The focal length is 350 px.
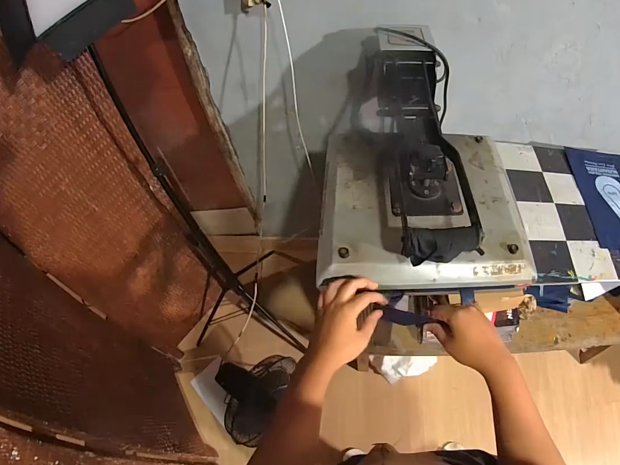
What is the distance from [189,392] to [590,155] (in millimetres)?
1927

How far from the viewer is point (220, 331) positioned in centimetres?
163.4

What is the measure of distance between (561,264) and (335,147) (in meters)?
0.631

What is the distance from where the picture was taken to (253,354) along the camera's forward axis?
4.885ft

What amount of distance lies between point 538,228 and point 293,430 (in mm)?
776

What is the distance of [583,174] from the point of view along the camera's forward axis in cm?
85.9

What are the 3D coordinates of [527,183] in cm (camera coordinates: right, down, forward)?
(62.1, -14.9, 86.8)

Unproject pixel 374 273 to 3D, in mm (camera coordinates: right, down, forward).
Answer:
(103, 66, 556)

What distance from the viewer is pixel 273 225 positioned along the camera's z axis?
1.739m

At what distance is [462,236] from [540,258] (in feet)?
1.470

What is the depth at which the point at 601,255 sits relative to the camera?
0.696 meters

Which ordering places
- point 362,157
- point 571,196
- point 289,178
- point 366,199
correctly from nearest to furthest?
1. point 366,199
2. point 362,157
3. point 571,196
4. point 289,178

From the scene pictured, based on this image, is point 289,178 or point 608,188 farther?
point 289,178

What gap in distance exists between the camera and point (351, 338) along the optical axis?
1.542ft

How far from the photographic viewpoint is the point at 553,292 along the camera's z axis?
44.24 inches

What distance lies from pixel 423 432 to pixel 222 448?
90.2cm

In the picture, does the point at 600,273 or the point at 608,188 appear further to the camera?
the point at 608,188

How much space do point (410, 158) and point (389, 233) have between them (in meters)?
0.153

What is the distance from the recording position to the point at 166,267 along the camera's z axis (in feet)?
4.143

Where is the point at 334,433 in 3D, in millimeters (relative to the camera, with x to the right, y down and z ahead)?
(73, 866, 1346)

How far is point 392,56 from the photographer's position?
28.07 inches

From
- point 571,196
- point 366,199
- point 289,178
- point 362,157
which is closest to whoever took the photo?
point 366,199

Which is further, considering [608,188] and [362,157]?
[608,188]
